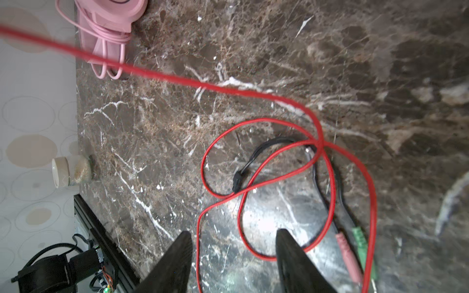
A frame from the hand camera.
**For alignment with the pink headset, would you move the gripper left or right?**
left

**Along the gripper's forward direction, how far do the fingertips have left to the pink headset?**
23.6 cm

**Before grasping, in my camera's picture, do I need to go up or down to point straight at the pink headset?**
up

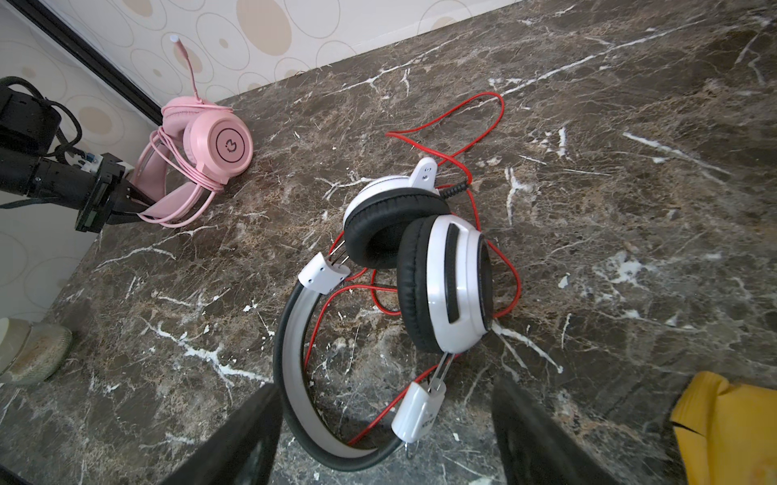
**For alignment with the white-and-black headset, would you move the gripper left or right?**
right

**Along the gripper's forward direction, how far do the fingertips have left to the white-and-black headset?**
14.0 cm

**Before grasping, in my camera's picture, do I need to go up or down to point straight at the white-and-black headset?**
up

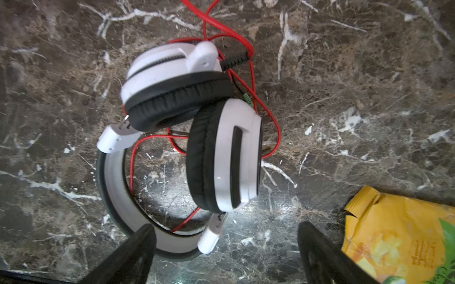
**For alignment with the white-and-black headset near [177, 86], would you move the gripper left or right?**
left

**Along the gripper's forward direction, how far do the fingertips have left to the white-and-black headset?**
5.7 cm

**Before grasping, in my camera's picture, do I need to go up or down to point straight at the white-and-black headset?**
up

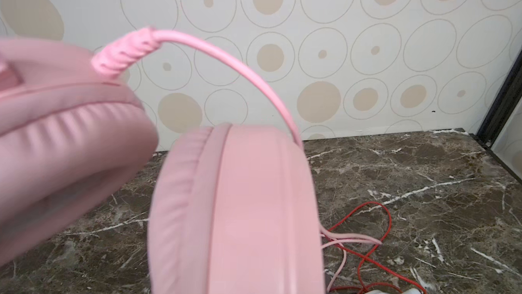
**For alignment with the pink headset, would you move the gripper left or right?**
left

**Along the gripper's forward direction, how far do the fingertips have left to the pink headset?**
1.4 cm

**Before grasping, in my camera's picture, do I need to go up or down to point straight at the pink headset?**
up

